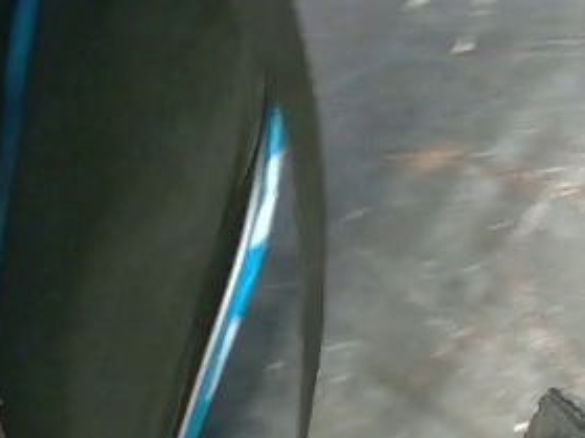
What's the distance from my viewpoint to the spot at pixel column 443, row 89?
Roughly 0.387 metres.
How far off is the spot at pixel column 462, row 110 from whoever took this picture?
Maybe 0.372 metres.
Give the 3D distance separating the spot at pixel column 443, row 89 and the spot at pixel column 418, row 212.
That's roughly 0.061 metres.
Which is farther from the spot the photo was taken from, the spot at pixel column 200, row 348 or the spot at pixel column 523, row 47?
The spot at pixel column 523, row 47.
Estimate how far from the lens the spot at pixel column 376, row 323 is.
That's 0.341 metres.
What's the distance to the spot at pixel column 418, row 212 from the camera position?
Maybe 0.357 metres.
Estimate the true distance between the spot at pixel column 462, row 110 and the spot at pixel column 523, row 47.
Approximately 0.034 metres.
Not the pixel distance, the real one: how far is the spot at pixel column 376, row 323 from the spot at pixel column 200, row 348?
Best guess: 0.071 metres.
